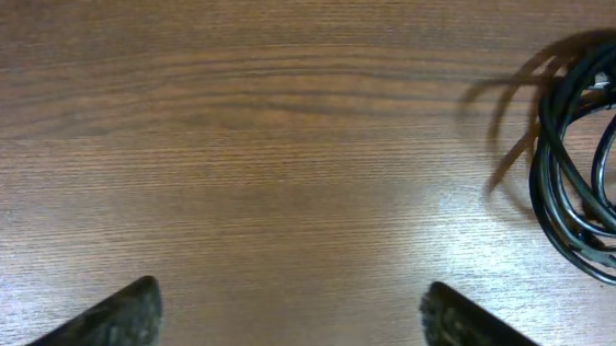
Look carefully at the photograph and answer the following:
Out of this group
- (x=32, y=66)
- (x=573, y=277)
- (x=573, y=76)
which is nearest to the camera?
(x=32, y=66)

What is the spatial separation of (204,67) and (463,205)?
181 mm

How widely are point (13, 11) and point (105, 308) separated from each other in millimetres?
184

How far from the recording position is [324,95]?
0.674 feet

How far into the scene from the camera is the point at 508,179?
23.3cm

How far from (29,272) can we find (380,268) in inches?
8.47

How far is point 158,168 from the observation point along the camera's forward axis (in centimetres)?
20.2

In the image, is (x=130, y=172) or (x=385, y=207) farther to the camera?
(x=385, y=207)

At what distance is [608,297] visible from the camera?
0.267 meters

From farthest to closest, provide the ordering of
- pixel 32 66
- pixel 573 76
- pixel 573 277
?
pixel 573 277 → pixel 573 76 → pixel 32 66

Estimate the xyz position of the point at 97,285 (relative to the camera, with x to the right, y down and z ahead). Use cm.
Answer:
(-12.8, 6.8, 21.2)

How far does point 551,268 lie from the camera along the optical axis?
0.254 m

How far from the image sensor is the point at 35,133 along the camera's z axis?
0.618ft

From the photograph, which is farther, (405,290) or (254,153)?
(405,290)

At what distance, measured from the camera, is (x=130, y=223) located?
0.677 ft

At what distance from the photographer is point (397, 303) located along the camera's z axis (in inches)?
9.58

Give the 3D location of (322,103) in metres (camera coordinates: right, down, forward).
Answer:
(0.008, -0.040, 0.206)

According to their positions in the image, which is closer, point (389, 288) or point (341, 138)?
point (341, 138)

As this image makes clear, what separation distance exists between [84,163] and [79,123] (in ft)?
0.074

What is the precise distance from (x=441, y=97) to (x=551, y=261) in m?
0.147

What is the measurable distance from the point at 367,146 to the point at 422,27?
74 millimetres

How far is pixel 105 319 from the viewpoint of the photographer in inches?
2.67

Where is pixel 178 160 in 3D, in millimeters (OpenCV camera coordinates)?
(-74, -7, 202)
